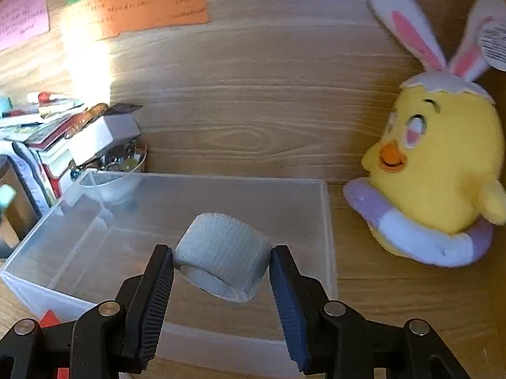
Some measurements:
**Question:** To pick up the white tape roll at (223, 255), how wide is it across?
**Answer:** About 1.4 inches.

**Question:** Which one is more distant from the lens: the white tape roll at (223, 255) or the box at (100, 236)?
**Answer:** The box, by depth.

**Question:** What's the distance between the toy chick at (431, 198) and the white tape roll at (223, 255)?
**Answer:** Best guess: 7.1 inches.

